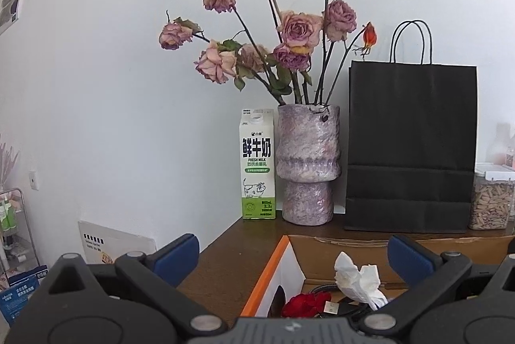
- The black paper bag or the crumpled white tissue, farther from camera?
- The black paper bag.
- The crumpled white tissue @ (358, 279) from the black paper bag @ (411, 151), distance (millimetres)? No need to be exact.
- 357 mm.
- Find the true width of the milk carton. [millimetres] No need to be exact.
- 70 mm.
